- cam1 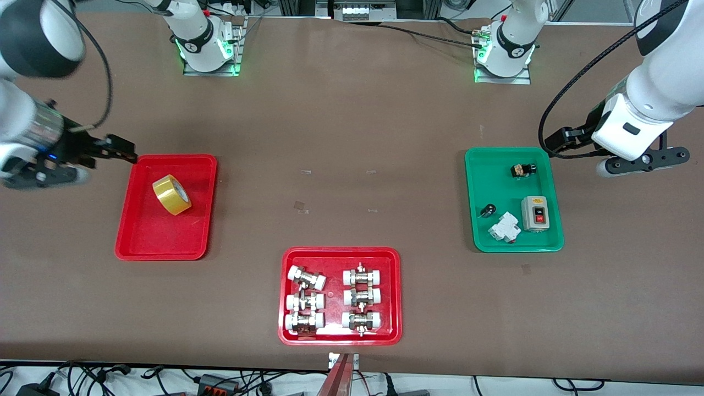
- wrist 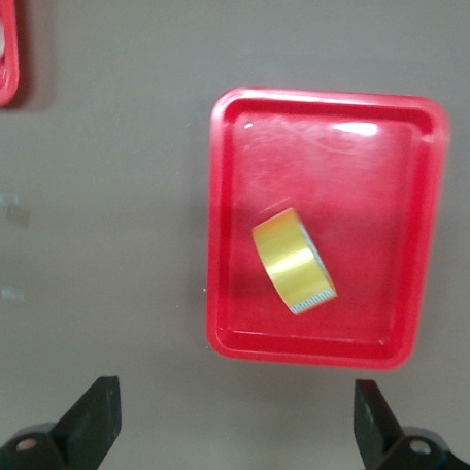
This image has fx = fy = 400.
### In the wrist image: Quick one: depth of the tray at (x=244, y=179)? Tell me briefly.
48.9 centimeters or so.

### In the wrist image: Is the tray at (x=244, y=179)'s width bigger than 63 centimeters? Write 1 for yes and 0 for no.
0

